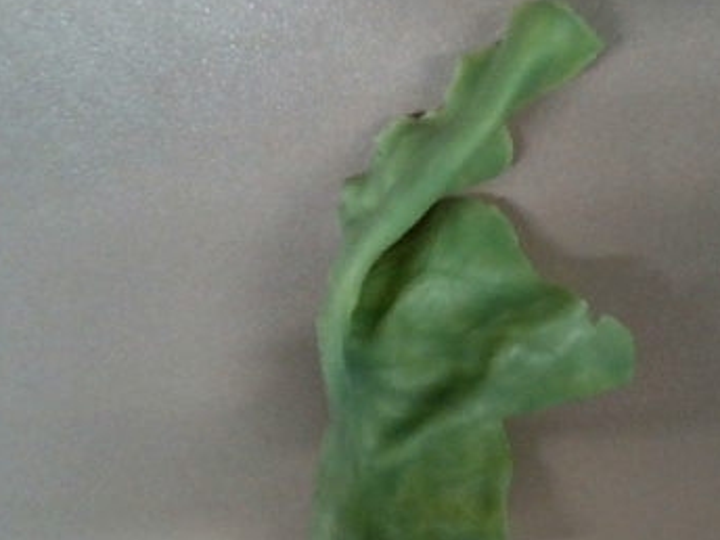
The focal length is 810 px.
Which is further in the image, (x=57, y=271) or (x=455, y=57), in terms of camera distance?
(x=57, y=271)

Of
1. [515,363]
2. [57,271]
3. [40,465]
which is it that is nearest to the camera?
[515,363]

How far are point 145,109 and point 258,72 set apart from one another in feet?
0.085

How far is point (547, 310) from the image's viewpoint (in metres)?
0.158

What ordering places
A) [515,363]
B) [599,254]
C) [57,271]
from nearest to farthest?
[515,363] < [599,254] < [57,271]

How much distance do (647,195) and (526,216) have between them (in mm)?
27

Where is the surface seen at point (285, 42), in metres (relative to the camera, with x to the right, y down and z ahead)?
(-0.015, -0.046, 0.171)

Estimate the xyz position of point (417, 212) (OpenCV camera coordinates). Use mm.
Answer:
(11, -11, 151)

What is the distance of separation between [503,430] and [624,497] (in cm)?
3.7

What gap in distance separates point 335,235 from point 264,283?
0.068 ft

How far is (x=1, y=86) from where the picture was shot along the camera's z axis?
184 mm

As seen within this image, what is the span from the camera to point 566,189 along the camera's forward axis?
0.172 metres

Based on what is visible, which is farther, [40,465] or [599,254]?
[40,465]

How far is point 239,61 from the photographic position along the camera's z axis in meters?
0.174

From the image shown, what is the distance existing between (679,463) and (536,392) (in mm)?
60

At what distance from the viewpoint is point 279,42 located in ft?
0.563

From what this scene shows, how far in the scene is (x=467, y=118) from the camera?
150 mm

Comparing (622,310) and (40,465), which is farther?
(40,465)

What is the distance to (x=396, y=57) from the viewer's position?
0.169 metres

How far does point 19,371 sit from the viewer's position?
0.684 feet

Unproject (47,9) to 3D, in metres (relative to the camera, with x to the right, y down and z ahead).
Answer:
(-0.062, -0.052, 0.177)

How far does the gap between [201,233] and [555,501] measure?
0.108m

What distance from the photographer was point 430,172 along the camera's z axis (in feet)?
0.486
